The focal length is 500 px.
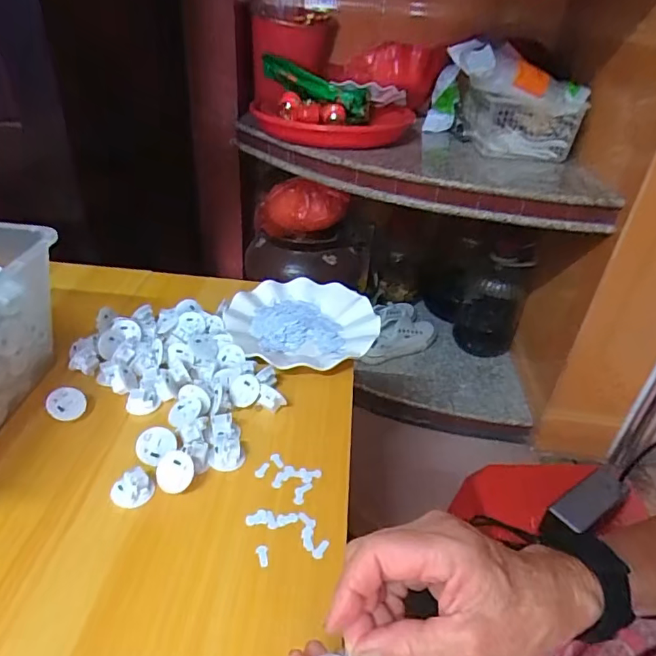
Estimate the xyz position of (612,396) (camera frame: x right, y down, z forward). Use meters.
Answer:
(0.600, 0.144, 1.049)

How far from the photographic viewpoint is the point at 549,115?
0.986 metres

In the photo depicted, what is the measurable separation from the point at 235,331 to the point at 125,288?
201mm

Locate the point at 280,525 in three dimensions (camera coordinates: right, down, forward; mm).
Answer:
(-38, 157, 396)

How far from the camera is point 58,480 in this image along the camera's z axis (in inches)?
16.97

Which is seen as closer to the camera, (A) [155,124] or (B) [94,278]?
(B) [94,278]

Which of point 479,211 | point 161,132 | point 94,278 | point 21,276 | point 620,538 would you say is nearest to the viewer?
point 620,538

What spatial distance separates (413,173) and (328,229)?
0.365m

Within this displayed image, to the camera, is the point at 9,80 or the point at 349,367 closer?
the point at 349,367

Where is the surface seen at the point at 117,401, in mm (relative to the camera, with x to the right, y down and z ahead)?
(-209, 73, 495)

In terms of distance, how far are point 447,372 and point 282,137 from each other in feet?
2.286

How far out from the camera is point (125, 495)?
398 mm

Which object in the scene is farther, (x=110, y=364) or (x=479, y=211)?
(x=479, y=211)

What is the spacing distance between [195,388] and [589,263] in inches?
37.29

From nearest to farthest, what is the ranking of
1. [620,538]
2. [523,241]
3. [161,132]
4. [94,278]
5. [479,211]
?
[620,538] → [94,278] → [479,211] → [161,132] → [523,241]

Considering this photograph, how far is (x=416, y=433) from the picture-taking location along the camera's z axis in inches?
46.59

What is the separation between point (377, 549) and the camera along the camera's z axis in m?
0.255

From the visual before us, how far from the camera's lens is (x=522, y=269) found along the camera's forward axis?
1207mm

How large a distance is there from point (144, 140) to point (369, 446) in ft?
2.826

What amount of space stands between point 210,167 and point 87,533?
979 millimetres

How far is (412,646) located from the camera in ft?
0.804

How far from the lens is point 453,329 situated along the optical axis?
141.9 centimetres

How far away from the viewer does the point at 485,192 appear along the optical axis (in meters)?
0.870
